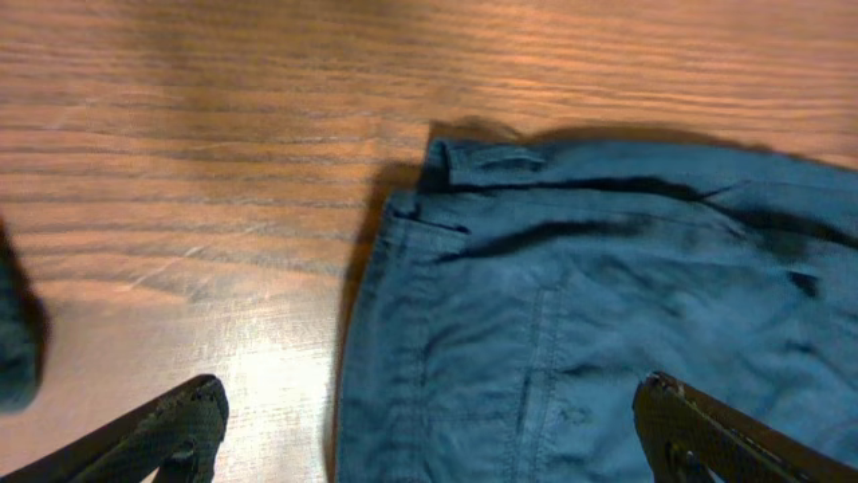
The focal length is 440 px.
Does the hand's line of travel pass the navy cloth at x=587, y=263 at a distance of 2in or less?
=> No.
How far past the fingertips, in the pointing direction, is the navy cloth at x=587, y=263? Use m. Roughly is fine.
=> About 0.14m.
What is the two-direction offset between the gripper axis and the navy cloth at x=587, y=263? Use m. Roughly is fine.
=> Right 0.09m, down 0.04m.
